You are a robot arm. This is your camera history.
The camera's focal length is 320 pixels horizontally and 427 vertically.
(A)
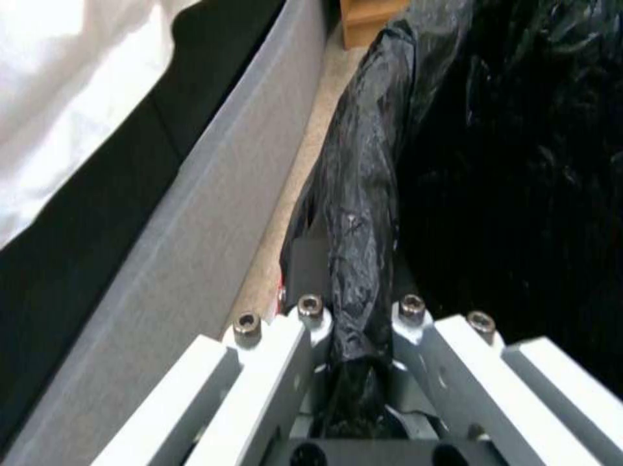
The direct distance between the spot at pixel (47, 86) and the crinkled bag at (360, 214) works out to 24.9 cm.
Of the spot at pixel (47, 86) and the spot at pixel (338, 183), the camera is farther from the spot at pixel (47, 86).
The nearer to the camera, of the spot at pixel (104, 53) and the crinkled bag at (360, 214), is the crinkled bag at (360, 214).
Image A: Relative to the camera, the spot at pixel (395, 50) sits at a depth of 12.5 cm.
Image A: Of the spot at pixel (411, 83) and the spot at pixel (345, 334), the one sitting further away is the spot at pixel (411, 83).
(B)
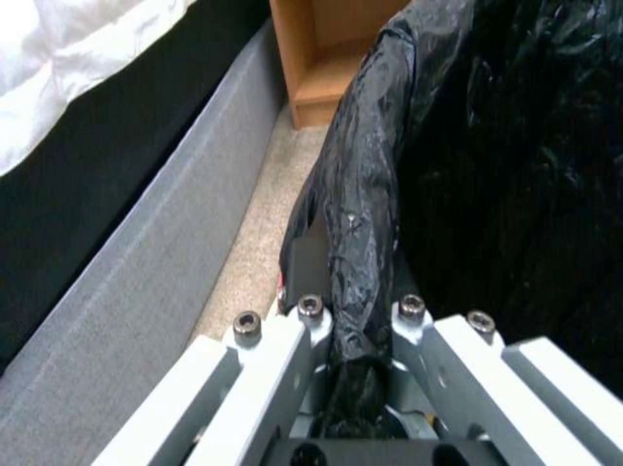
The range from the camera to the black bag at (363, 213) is 10.0 cm.
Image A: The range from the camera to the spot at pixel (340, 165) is 11.0 cm.
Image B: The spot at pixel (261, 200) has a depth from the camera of 73.5 cm.
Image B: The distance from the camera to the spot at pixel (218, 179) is 61.1 cm.
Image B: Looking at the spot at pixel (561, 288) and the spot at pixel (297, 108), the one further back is the spot at pixel (297, 108).
